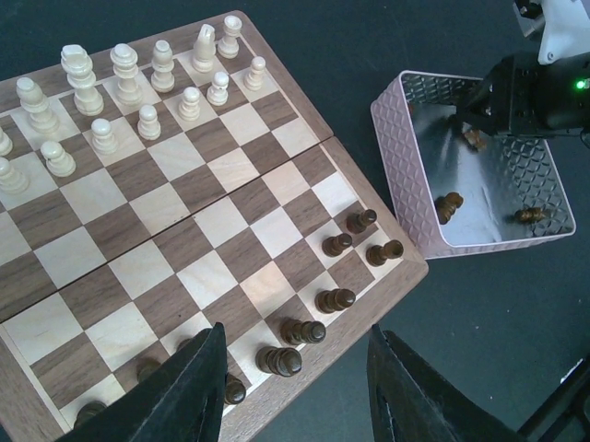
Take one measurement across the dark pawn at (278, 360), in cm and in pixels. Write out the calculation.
True span ≈ 1.4 cm
Opposite edges: (278, 374), (279, 348)
Apparent span = √((279 − 278)² + (374 − 348)²) = 26 px
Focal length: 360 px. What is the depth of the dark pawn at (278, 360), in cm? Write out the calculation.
Depth = focal length × true span / apparent span = 360 × 1.4 / 26 = 19.4 cm
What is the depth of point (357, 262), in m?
0.286
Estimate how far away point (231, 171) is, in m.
0.273
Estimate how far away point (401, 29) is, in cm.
42.4
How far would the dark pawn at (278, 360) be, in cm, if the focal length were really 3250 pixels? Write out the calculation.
Depth = focal length × true span / apparent span = 3250 × 1.4 / 26 = 175.0 cm
